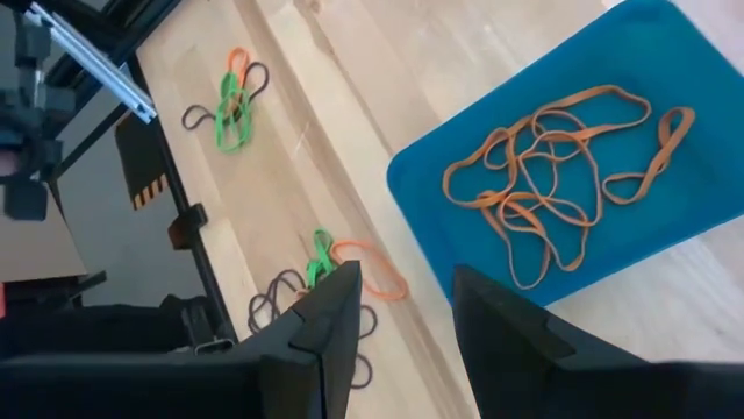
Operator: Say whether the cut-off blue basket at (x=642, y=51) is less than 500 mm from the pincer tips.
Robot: yes
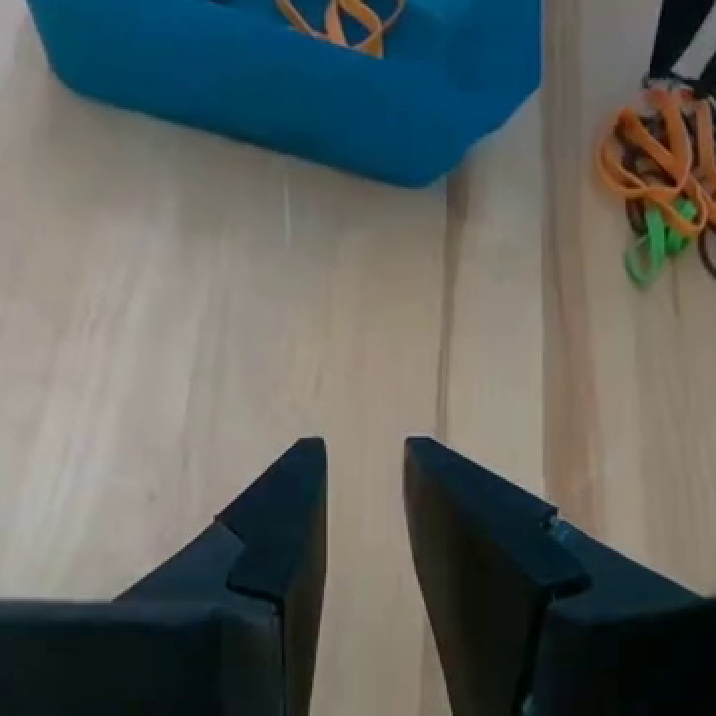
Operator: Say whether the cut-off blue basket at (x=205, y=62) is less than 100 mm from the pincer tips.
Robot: no
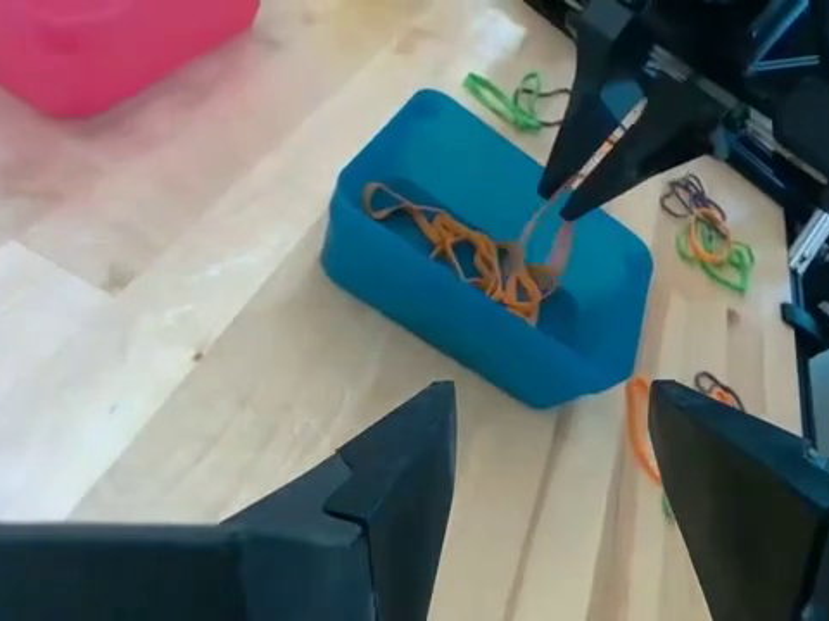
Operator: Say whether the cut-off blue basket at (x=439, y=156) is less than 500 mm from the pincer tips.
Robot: yes
